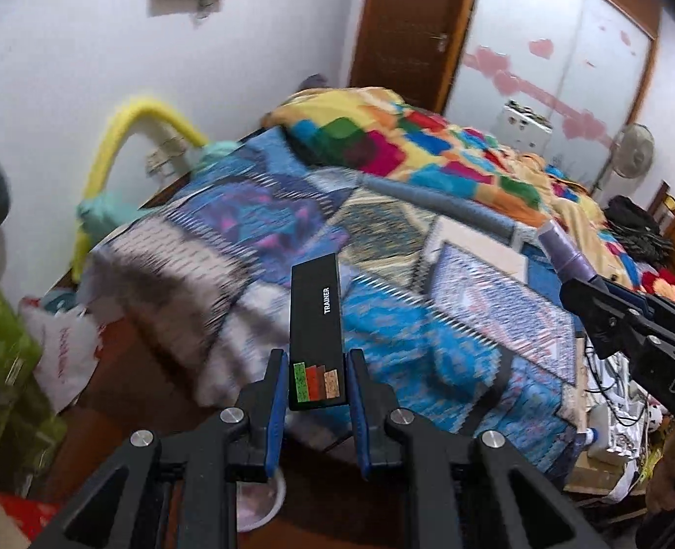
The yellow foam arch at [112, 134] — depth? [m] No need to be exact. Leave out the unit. 0.71
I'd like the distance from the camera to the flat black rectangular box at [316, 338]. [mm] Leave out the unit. 119
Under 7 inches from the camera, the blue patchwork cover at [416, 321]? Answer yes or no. No.
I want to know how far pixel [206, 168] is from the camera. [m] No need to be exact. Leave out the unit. 0.59
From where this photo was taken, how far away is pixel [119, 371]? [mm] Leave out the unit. 659
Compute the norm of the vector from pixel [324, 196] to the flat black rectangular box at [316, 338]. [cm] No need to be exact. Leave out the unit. 45
